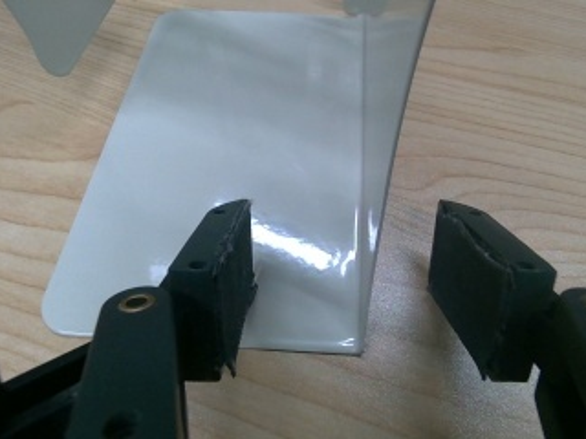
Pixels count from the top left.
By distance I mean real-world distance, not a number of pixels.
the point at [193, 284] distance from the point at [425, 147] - 0.094 m
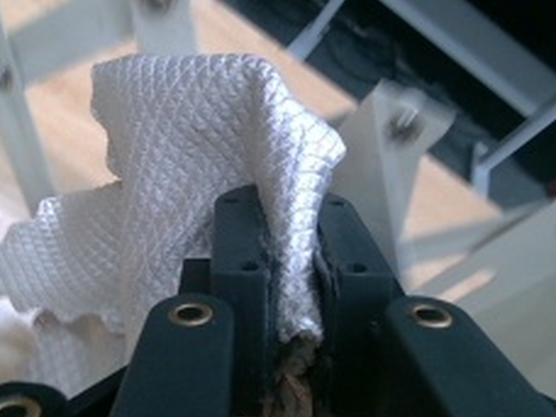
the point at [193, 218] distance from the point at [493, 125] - 2.029 m
